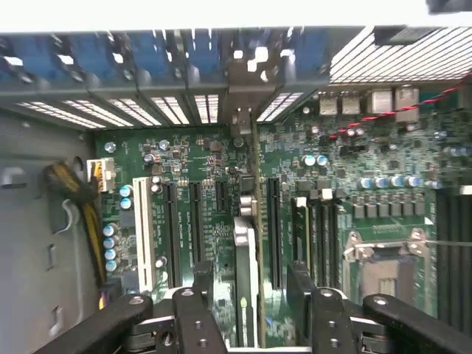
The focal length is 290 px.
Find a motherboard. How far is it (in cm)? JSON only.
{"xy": [336, 192], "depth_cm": 22.5}
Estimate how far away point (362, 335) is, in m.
0.089
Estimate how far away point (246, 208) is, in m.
0.181
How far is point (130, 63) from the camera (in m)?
0.117
